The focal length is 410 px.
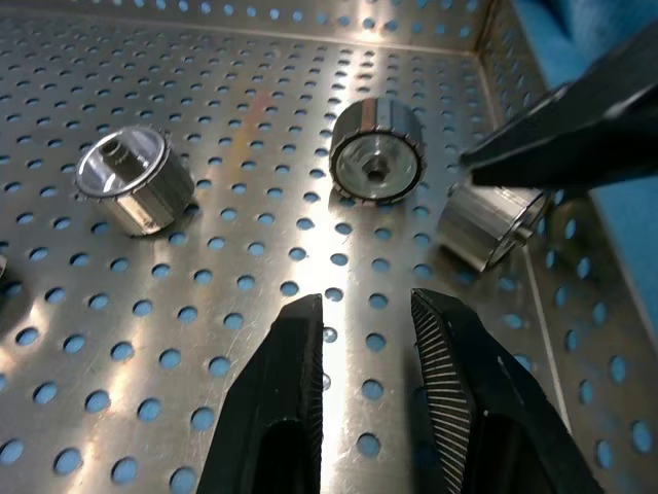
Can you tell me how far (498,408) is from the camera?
0.061 meters

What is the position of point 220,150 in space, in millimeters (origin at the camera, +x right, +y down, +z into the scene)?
(-52, -48, 196)

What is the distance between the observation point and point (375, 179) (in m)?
0.172

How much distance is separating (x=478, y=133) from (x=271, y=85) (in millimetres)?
119

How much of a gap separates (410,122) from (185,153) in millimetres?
106

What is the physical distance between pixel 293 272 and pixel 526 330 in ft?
0.280

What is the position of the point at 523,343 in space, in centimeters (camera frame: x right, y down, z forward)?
(6.7, 3.2, 13.8)

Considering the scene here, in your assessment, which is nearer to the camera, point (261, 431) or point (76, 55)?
point (261, 431)

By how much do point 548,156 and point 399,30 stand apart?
221mm

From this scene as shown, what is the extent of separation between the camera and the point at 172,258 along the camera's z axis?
15.2cm

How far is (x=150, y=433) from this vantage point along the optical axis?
11.4cm

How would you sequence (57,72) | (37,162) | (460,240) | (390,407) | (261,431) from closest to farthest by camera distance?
(261,431)
(390,407)
(460,240)
(37,162)
(57,72)

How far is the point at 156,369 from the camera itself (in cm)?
12.5

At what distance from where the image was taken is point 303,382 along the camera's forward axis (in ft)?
0.227

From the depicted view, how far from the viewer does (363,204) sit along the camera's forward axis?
177 millimetres

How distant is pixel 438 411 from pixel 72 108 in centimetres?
23.3

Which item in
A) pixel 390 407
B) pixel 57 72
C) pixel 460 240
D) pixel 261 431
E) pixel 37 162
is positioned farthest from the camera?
pixel 57 72

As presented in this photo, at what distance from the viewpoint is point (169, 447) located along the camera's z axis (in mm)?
112

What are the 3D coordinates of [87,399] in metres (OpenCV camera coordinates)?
(-0.071, 0.045, 0.120)

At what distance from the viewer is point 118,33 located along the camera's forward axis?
27.0cm

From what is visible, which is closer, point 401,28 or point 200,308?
point 200,308

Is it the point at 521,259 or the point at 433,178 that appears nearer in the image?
the point at 521,259

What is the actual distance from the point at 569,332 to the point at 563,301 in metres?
0.012
